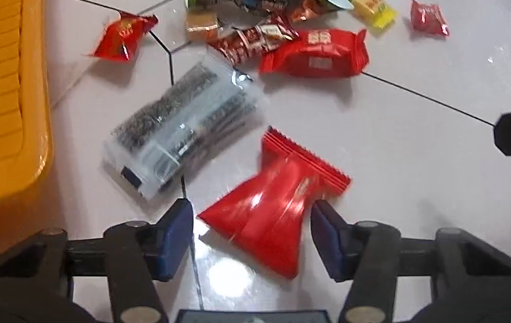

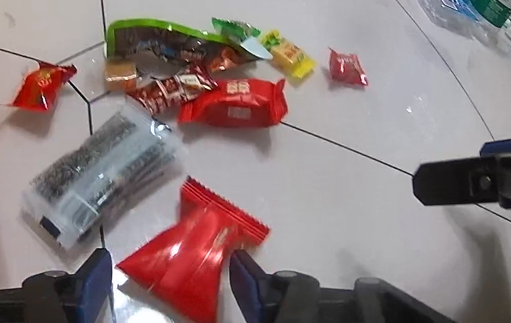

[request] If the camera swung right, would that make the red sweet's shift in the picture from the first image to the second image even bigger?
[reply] yes
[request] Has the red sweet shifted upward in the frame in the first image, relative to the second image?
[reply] yes
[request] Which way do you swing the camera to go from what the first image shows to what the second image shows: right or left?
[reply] right
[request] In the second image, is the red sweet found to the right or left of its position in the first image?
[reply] left
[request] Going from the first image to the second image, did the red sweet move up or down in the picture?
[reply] down
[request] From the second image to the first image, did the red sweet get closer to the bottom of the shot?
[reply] no
